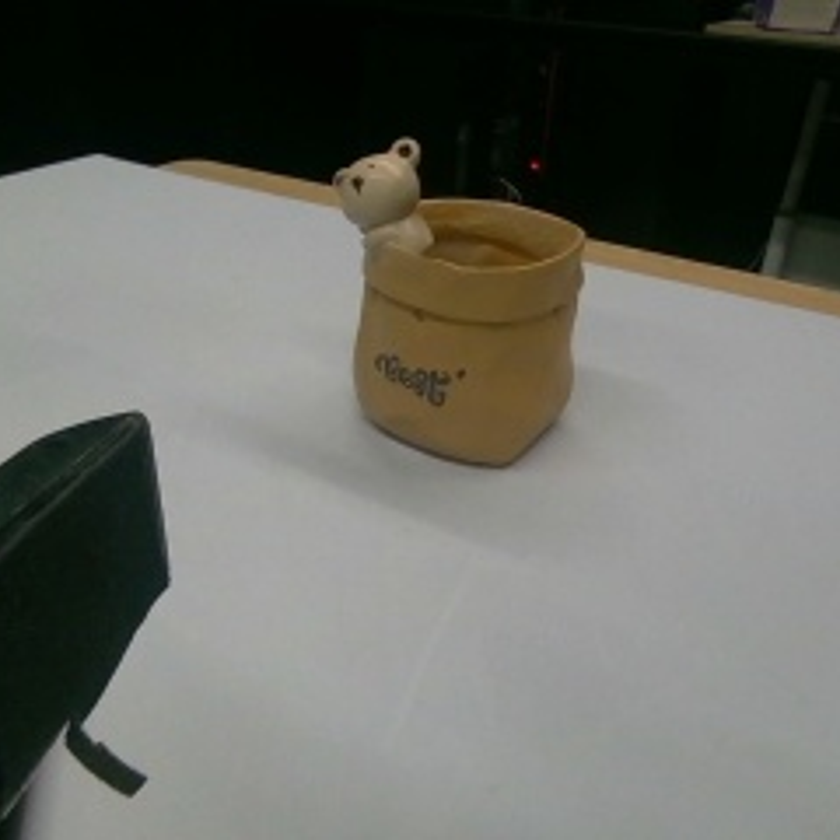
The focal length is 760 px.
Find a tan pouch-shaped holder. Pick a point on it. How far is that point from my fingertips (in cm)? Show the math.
Where the fingertips would meet: pixel (527, 464), depth ≈ 11.2 cm
Tan pouch-shaped holder: pixel (470, 306), depth ≈ 24.4 cm
Ahead = object depth - fingertip depth = 24.4 - 11.2 = 13.2 cm
Right of the fingertips ≈ -0.8 cm
Down from the fingertips ≈ -4.3 cm
Straight-line distance = √(ahead² + right² + down²) = √(13.2² + (-0.8)² + (-4.3)²) = 13.9 cm
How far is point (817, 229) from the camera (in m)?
1.564
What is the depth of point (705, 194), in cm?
162.5
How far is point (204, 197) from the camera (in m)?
0.546
